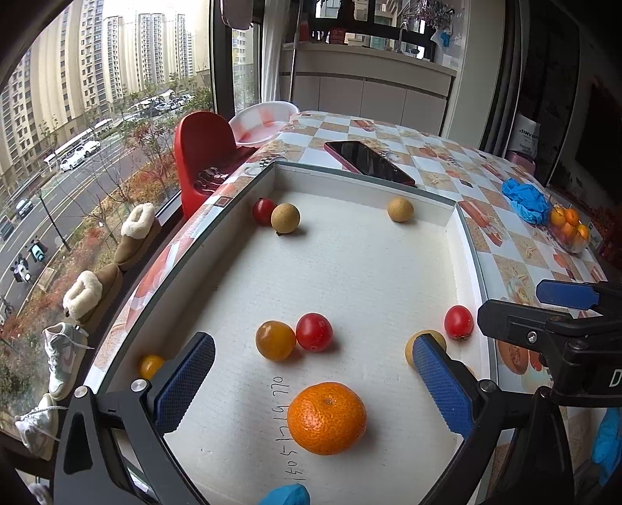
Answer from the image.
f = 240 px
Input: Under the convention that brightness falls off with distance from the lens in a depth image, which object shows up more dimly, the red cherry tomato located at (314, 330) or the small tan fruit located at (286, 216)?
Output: The small tan fruit.
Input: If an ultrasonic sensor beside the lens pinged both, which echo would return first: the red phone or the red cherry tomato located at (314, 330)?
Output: The red cherry tomato.
